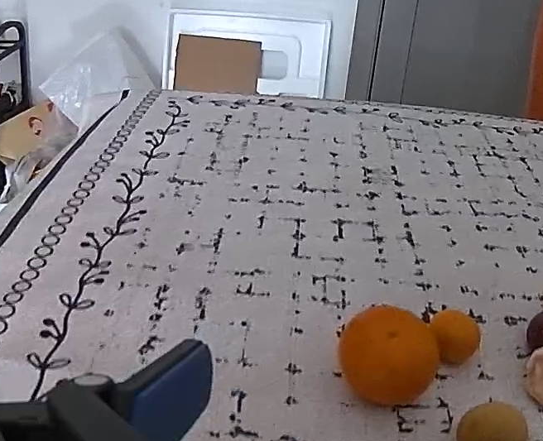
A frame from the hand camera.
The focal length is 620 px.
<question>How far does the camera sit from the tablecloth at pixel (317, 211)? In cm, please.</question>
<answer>38.3 centimeters.</answer>
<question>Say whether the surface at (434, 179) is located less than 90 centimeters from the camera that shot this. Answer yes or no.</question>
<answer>Yes.</answer>
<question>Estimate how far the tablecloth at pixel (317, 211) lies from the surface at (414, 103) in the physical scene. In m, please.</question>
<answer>1.505 meters.</answer>
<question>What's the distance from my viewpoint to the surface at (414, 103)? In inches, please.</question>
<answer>70.6 inches.</answer>
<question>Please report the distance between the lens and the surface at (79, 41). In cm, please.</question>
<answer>178.5 centimeters.</answer>
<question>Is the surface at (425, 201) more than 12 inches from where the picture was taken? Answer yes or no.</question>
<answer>Yes.</answer>
